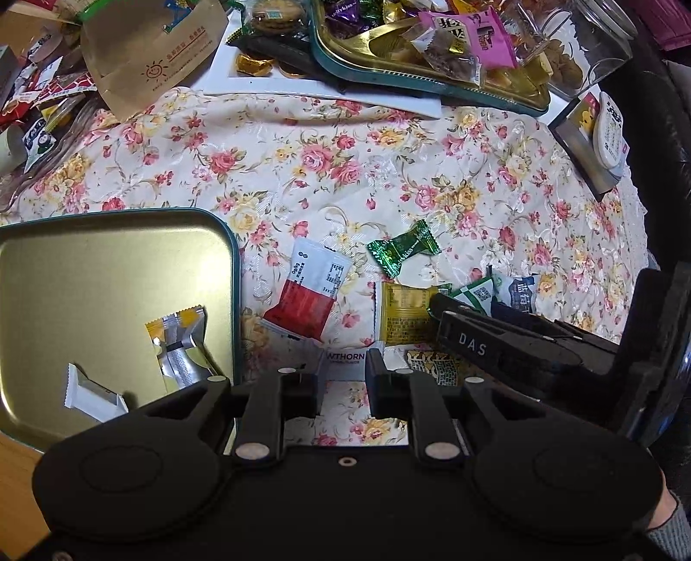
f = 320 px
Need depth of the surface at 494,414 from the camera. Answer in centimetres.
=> 7.1
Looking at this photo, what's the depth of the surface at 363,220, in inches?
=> 10.4
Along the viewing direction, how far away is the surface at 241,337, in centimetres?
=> 23.4
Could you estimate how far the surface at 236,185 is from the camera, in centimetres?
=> 24.5
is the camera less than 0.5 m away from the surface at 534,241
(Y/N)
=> Y
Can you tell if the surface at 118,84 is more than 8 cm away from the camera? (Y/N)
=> Y
